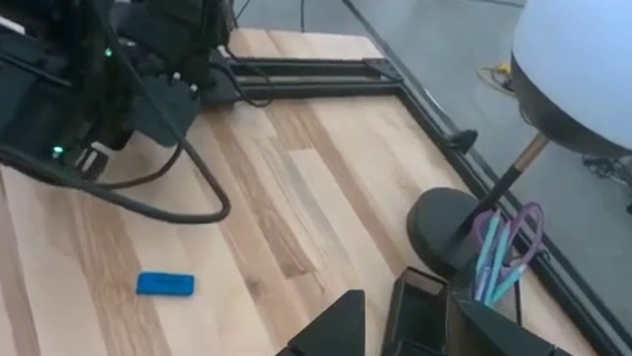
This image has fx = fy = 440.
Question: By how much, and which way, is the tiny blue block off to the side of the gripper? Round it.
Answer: Estimate: 21cm left.

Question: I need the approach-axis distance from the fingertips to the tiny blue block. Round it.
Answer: 27cm more.

